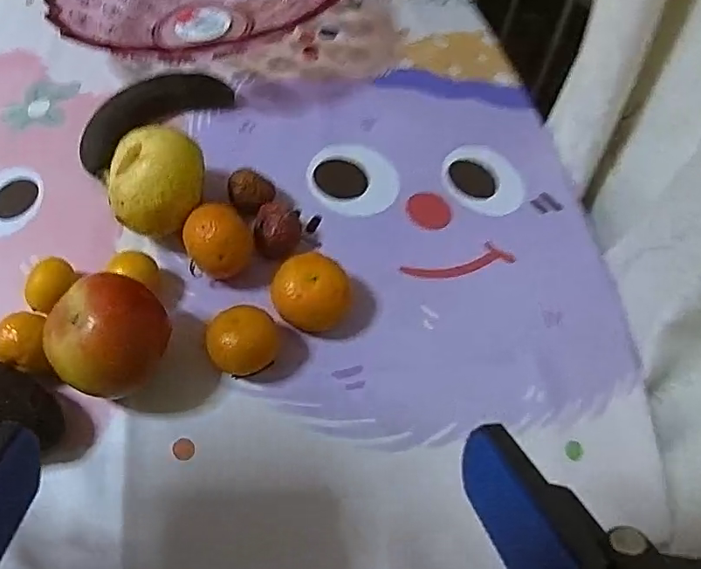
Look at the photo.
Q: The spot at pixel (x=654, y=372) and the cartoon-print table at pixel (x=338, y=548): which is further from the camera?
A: The spot at pixel (x=654, y=372).
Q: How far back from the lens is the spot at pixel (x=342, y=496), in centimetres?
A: 27.1 centimetres.
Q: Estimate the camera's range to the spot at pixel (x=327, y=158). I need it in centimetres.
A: 38.5 centimetres.
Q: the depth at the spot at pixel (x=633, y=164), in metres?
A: 0.359 metres.
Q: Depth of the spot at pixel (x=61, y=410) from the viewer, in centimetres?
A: 25.6 centimetres.
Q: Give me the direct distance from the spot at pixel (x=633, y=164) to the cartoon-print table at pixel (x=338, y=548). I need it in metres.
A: 0.331 metres.
